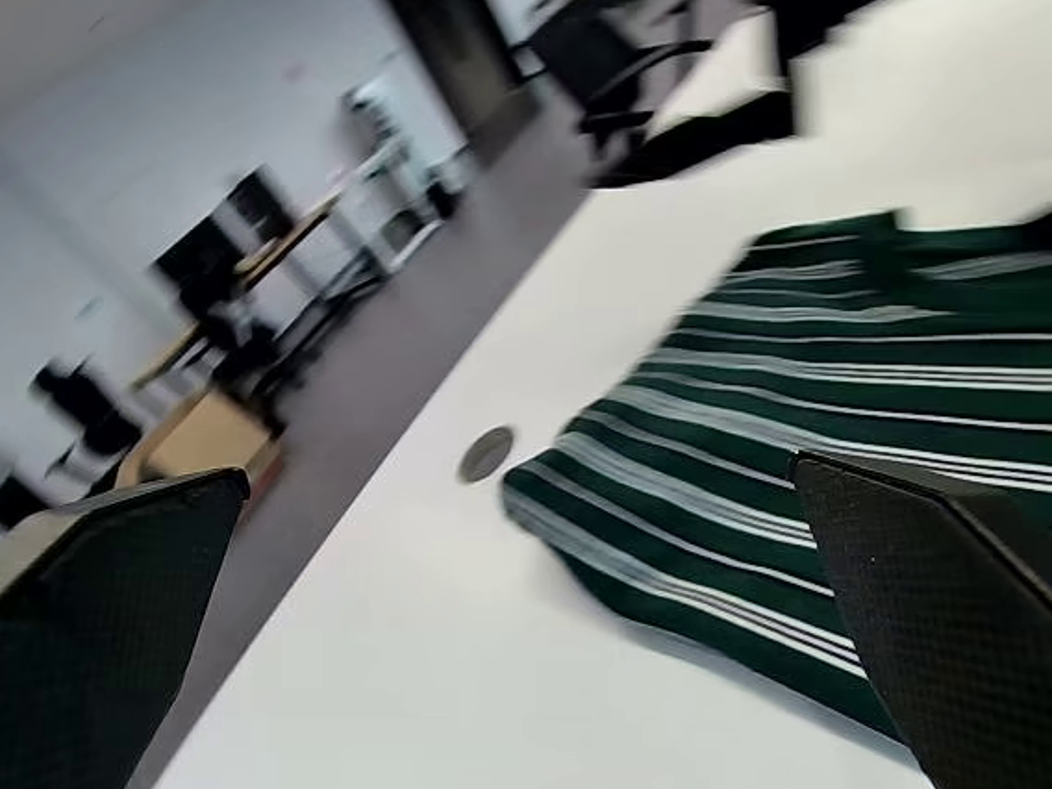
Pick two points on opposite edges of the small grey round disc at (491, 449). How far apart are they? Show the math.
Physical span: about 5.7 cm
Opposite edges: (461, 481), (514, 427)
Apparent span = sqrt((514 - 461)^2 + (481 - 427)^2) = 76 px
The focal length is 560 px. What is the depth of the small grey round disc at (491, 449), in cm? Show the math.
Distance from the camera = focal length * physical span / apparent span = 560 * 5.7 / 76 = 42.0 cm
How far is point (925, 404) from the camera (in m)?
0.251
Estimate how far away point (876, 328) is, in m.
0.296
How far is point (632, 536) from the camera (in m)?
0.286
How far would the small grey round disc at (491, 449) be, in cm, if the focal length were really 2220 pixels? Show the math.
Distance from the camera = focal length * physical span / apparent span = 2220 * 5.7 / 76 = 166.5 cm
